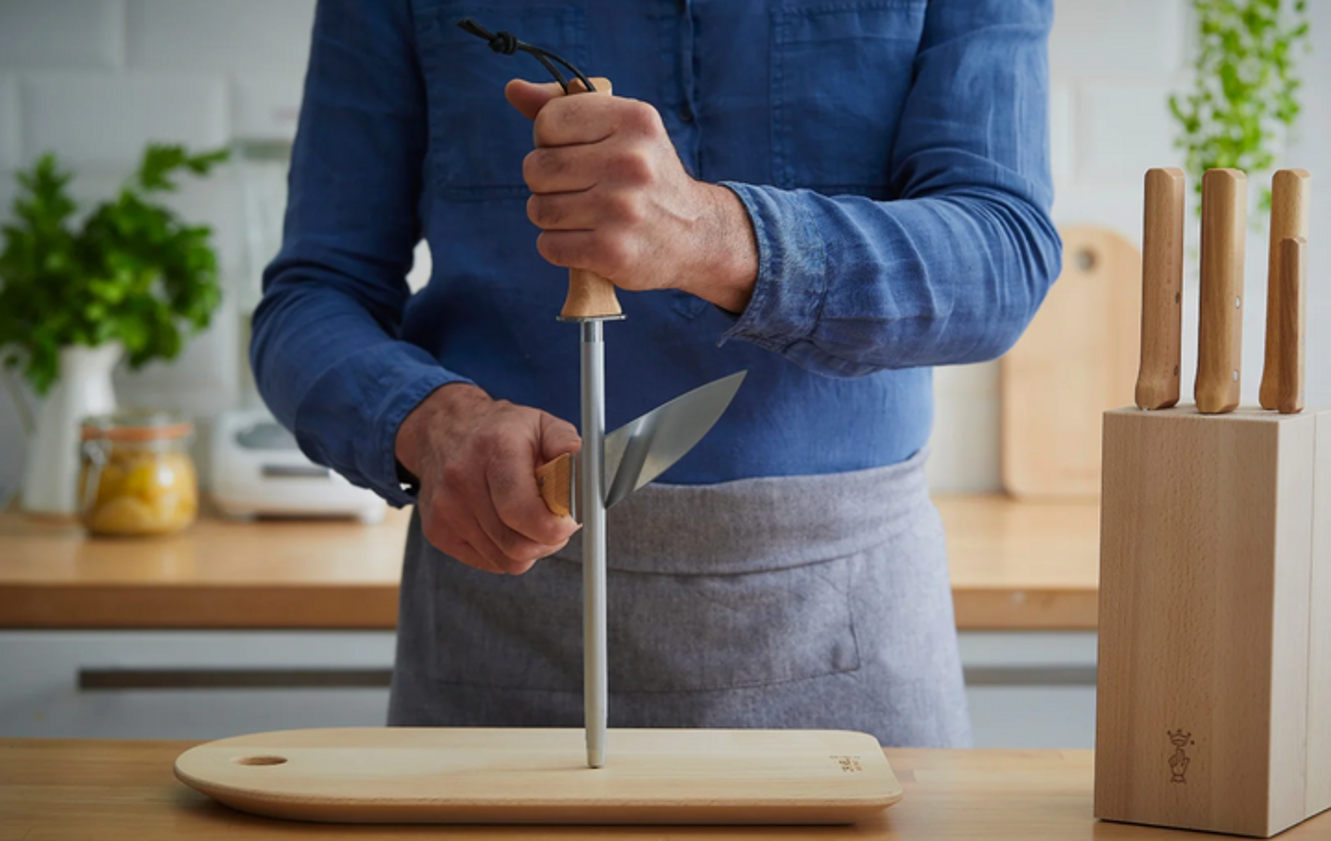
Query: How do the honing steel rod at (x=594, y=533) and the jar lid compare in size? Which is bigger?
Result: honing steel rod
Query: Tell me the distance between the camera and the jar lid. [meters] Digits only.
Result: 1.98
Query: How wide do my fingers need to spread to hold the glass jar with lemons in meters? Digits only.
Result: 0.11
